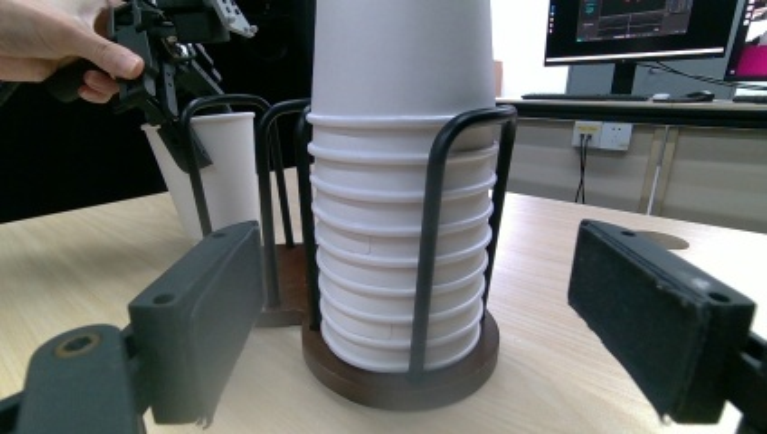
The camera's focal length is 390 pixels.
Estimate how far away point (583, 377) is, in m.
0.20
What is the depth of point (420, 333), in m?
0.17
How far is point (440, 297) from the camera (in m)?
0.17
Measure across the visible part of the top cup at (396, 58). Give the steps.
Actual span ≈ 7.0 cm
Endpoints: (315, 58), (491, 58)
Span in the image = 491 - 315 = 176 px
